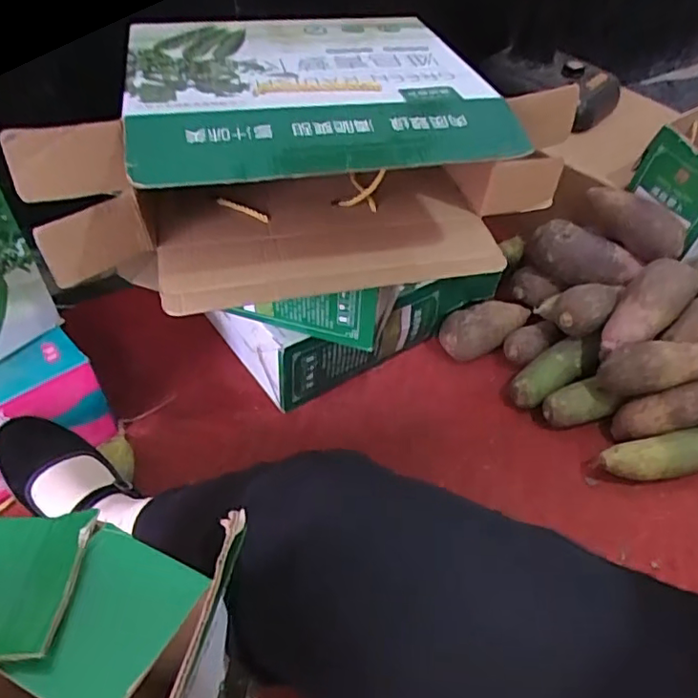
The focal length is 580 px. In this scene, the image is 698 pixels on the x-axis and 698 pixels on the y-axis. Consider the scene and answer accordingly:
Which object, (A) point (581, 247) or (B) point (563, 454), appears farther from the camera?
(A) point (581, 247)

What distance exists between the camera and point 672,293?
2.587 feet

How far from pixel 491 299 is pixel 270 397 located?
0.37 meters

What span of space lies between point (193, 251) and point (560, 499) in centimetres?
53.0

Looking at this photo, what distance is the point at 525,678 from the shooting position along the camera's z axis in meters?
0.26

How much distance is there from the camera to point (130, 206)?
54.5 cm

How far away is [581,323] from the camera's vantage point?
31.76 inches

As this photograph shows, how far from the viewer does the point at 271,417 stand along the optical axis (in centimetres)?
79.2

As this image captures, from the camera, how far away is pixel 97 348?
89.0 centimetres

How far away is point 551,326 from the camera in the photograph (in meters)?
0.85

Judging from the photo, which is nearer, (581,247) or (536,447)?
(536,447)

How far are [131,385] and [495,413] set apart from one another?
519 mm

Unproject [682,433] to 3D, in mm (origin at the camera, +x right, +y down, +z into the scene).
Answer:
(426, 107, 727)

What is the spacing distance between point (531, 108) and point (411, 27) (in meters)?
0.22

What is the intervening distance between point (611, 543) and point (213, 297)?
0.55m

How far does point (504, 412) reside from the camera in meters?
0.80

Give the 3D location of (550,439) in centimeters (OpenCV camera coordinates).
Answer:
(27.2, 12.2, 77.3)

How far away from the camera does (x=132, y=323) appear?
0.91 meters

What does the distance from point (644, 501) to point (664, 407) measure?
0.12m

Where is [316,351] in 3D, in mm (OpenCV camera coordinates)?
(-42, 4, 751)

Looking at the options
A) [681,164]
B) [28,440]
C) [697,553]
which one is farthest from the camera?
[681,164]

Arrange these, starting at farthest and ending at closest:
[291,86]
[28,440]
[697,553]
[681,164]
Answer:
[681,164], [697,553], [28,440], [291,86]
